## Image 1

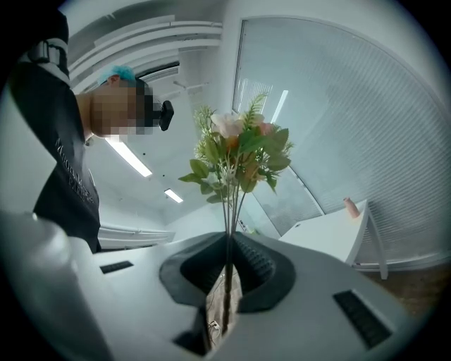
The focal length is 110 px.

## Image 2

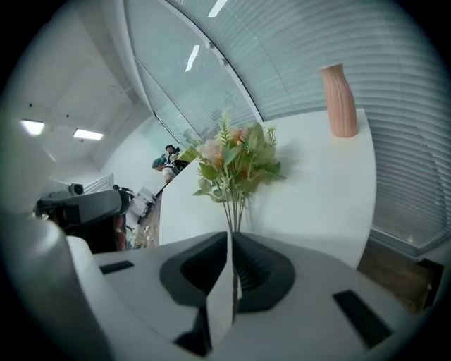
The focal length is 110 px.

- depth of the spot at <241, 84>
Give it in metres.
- Close to 0.37 m.
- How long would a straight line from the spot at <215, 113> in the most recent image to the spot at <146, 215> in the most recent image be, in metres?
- 3.53 m or so.
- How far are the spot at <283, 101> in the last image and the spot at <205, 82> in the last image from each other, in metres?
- It's about 0.49 m.
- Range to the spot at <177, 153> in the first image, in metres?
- Approximately 2.61 m.
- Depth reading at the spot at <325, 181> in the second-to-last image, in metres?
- The depth is 0.63 m.
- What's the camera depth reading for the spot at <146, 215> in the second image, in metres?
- It's 2.75 m away.
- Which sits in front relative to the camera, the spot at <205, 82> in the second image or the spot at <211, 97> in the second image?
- It's the spot at <205, 82> in the second image.
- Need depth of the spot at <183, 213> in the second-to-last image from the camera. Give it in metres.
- About 4.08 m.
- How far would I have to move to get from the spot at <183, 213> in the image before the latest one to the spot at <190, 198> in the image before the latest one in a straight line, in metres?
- It comes to 0.73 m.
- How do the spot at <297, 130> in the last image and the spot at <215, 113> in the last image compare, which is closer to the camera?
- The spot at <297, 130> in the last image is the nearer one.
